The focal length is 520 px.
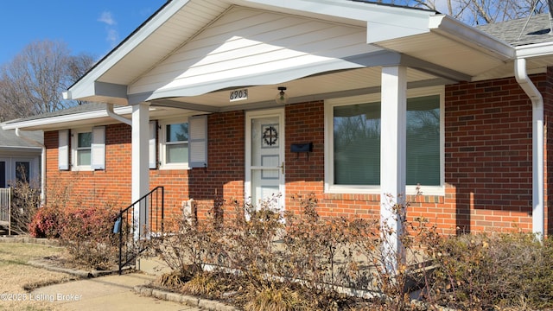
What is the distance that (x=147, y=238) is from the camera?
26.1 ft

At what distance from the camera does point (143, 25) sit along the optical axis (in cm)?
760

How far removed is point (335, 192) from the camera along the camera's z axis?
8.30 meters

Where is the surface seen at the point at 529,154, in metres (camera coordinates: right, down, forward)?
(3.13, -0.02, 6.43)

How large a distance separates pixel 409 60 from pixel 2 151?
17.7m

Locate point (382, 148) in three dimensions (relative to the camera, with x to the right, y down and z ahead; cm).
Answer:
(114, -8, 556)

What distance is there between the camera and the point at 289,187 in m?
8.98

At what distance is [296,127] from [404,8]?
13.1 feet

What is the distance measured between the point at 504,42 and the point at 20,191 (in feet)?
36.5

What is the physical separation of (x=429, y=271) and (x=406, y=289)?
0.66 m

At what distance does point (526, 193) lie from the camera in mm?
6418

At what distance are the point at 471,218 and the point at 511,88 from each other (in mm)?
1744

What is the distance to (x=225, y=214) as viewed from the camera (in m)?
6.62

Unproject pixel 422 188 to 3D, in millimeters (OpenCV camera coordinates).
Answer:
(2057, 467, 7281)

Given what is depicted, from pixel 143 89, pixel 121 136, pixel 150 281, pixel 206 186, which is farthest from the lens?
pixel 121 136

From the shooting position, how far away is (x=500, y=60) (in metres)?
5.86

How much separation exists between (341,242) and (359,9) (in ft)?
7.97

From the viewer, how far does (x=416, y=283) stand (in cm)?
533

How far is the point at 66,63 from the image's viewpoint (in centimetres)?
4025

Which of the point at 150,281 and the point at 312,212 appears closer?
the point at 312,212

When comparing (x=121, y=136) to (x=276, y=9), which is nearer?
(x=276, y=9)

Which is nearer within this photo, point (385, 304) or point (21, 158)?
point (385, 304)

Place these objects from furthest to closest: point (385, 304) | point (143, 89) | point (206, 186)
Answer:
1. point (206, 186)
2. point (143, 89)
3. point (385, 304)
